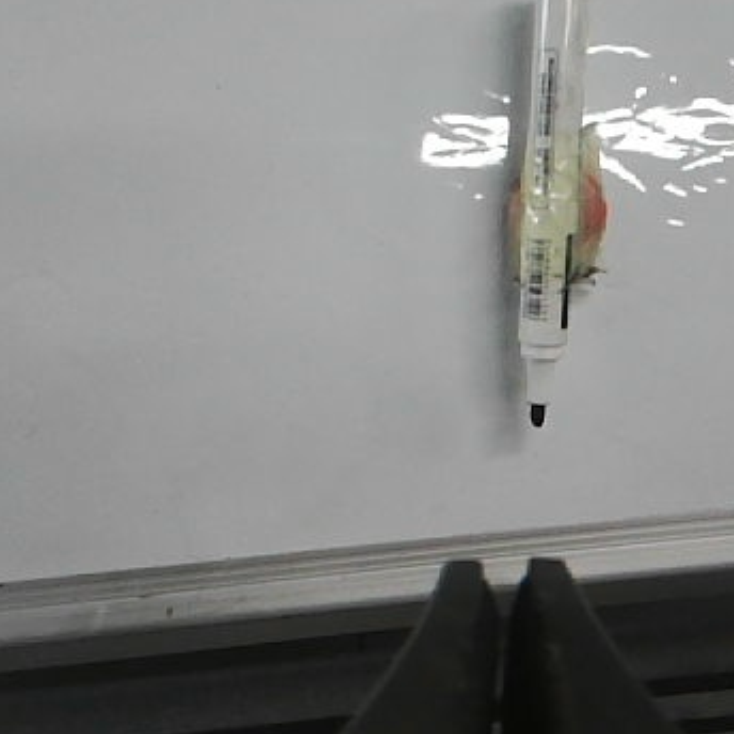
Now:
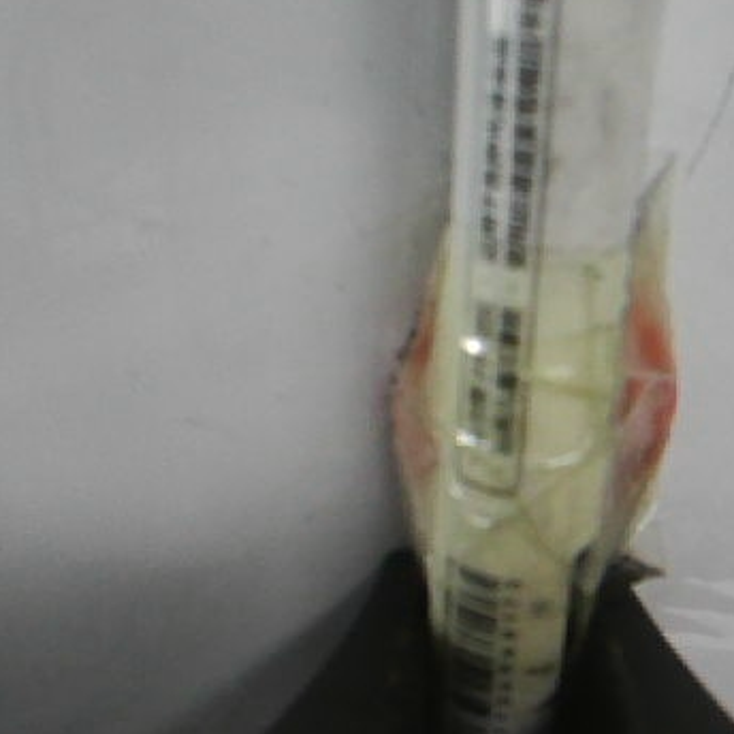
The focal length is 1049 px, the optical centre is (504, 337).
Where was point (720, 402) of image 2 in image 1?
[648, 243]
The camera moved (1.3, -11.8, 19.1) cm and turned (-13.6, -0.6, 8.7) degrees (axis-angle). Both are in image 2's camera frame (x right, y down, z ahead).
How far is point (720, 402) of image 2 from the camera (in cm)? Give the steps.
In image 1: (648, 243)
Lens distortion: small
Corrected for the turn = (648, 243) rotated by (13.6, 0.6, -8.7) degrees = (631, -41)
Shift in y = -41 − 402 = -443 px
Pixels from centre = -41 − 337 = -378 px
Depth = (focal length × move down − pixels from centre × move ahead) / shift = (1049 × (-11.8) − (-378) × 19.1) / (-443) = (-12378.2 − (-7219.8)) / (-443) = -5158.4 / (-443) = 11.6 cm
